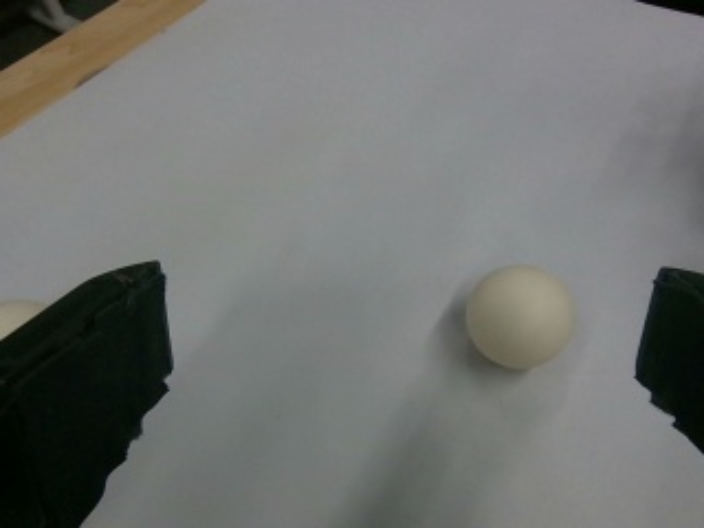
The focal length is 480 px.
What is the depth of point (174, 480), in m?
0.174
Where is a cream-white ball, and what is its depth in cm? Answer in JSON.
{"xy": [518, 309], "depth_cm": 17.1}
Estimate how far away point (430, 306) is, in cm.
21.2
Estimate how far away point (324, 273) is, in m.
0.223
